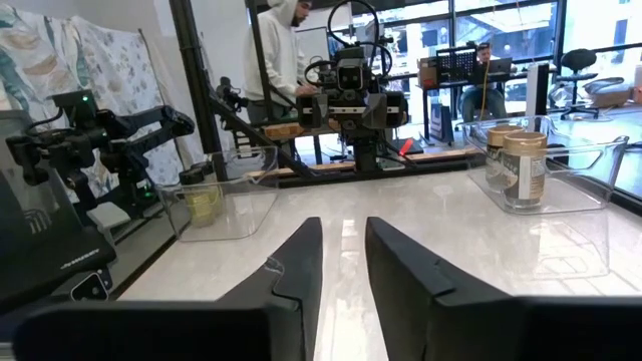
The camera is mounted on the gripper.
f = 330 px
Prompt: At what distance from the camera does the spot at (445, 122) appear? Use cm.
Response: roughly 347 centimeters

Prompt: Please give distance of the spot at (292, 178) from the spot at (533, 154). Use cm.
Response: roughly 51 centimeters

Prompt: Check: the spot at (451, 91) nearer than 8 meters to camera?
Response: yes

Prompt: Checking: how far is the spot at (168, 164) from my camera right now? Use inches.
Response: roughly 114 inches

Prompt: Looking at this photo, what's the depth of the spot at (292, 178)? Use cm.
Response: roughly 81 centimeters

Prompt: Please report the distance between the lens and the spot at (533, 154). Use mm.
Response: roughly 485 millimeters

